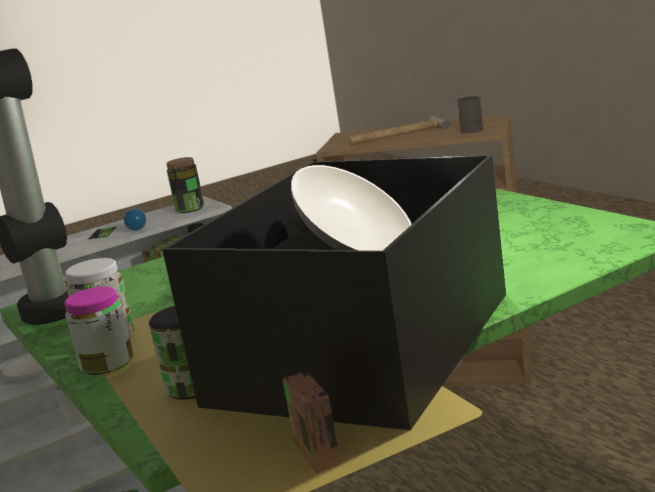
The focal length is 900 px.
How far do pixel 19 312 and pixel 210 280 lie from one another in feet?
2.078

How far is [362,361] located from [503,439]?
1.622 m

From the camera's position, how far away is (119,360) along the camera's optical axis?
4.348 feet

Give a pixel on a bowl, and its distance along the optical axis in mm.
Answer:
(346, 209), 1247 mm

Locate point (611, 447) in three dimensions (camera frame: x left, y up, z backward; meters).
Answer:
(-0.769, -0.545, -2.406)

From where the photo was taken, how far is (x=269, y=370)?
43.27 inches

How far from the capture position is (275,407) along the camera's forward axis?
1.116 m

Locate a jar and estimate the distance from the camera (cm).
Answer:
(98, 330), 130.0 cm

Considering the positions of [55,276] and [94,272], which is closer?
[94,272]

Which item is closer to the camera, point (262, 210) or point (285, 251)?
point (285, 251)

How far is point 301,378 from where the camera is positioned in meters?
1.013

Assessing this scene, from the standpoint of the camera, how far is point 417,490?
2.368m

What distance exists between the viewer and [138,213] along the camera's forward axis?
7.576 feet

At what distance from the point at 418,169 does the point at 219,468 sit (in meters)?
0.557

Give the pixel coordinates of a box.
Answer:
(311,421)

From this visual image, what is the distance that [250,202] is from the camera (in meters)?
1.272

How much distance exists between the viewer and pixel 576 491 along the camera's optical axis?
2.250 meters

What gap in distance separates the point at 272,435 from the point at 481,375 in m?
1.902

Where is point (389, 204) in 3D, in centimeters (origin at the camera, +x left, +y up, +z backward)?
(-8.7, 5.8, -125.4)

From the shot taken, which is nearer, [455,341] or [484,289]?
[455,341]
